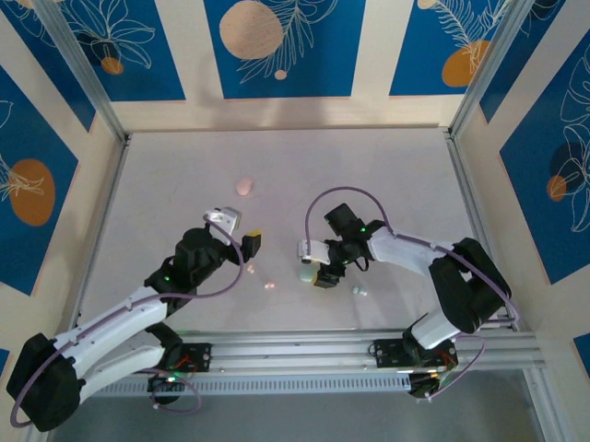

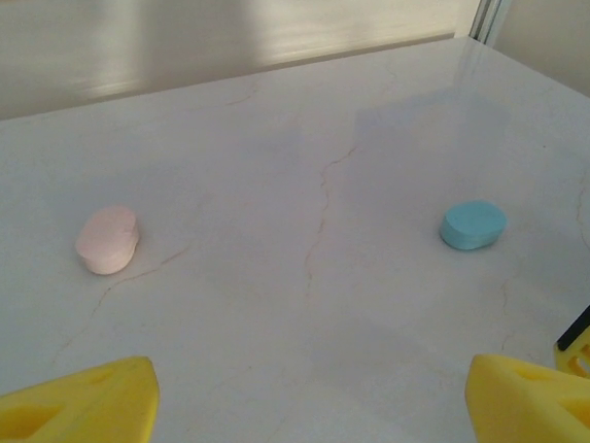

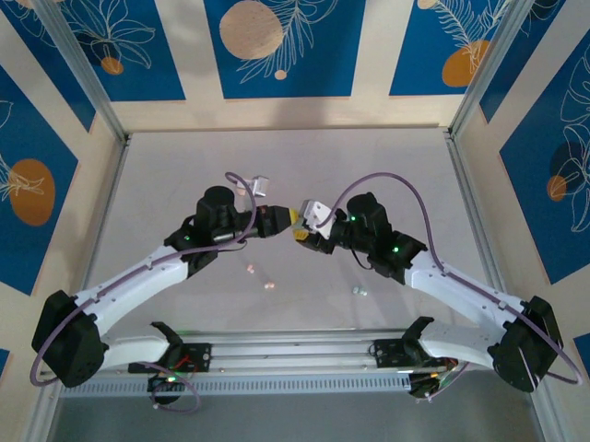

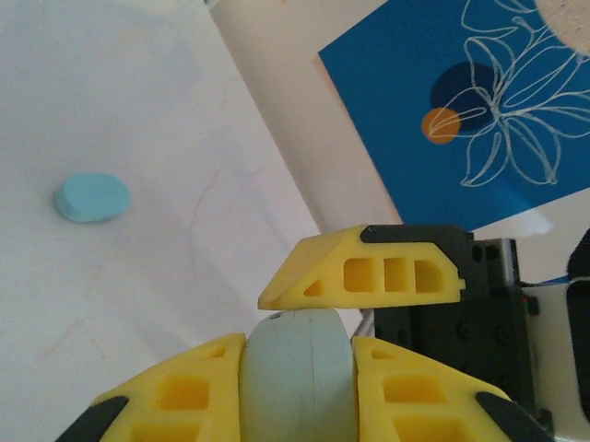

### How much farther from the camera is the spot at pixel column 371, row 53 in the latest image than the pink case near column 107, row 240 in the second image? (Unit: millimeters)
320 millimeters.

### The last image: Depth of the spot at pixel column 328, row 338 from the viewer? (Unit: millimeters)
About 78 millimeters.

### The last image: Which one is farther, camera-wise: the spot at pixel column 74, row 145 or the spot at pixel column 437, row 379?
The spot at pixel column 74, row 145.

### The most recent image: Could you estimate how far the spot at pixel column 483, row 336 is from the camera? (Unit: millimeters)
About 133 millimeters.

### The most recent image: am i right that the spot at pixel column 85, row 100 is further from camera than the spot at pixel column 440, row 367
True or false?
True.

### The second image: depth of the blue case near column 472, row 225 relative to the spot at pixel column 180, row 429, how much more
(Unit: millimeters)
About 105 millimeters.

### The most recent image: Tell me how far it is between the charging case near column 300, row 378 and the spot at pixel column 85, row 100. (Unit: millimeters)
About 405 millimeters.

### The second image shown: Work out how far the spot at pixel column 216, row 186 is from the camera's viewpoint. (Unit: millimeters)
About 407 millimeters.

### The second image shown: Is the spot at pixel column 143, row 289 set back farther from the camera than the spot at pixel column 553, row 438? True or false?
True.

